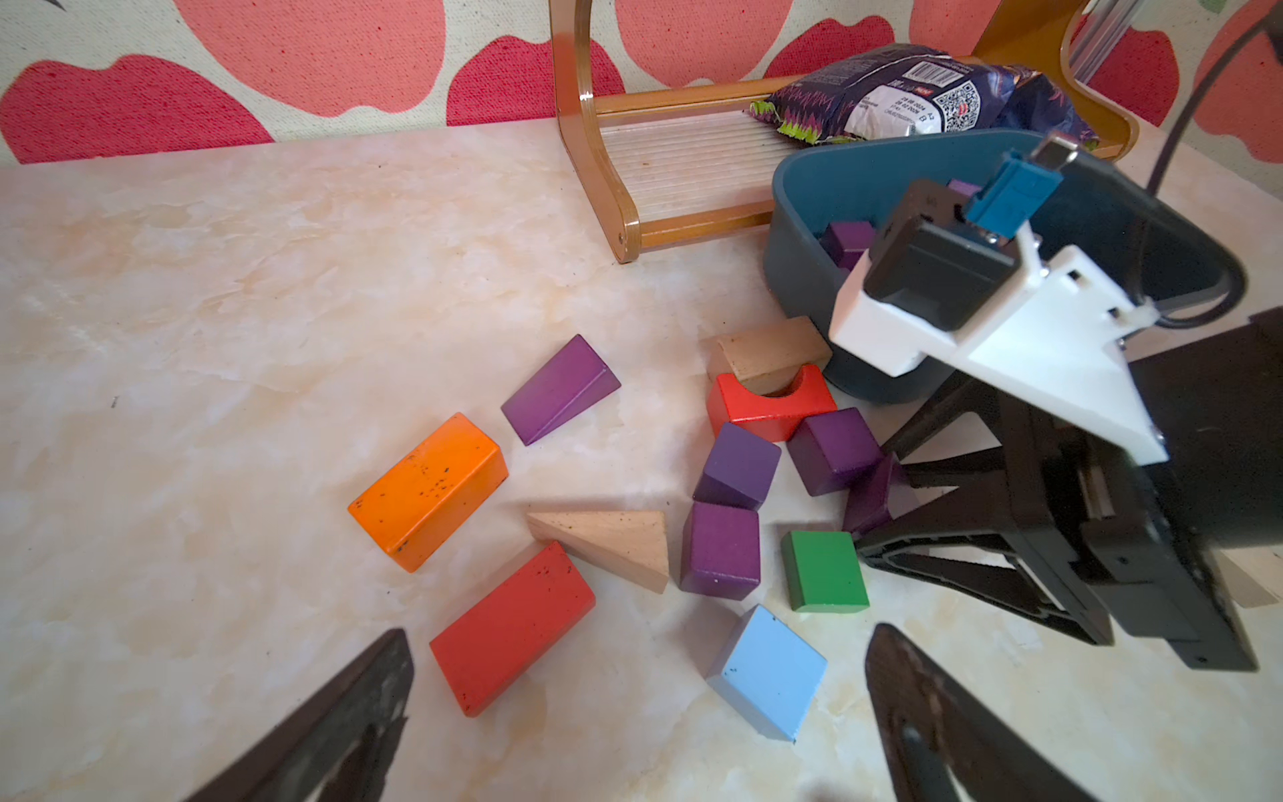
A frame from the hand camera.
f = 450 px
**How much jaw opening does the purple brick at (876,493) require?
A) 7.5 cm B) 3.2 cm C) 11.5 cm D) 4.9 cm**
B

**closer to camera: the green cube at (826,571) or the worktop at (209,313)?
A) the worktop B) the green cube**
B

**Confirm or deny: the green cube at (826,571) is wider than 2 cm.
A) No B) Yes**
B

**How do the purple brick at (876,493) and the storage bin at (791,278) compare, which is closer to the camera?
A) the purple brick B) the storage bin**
A

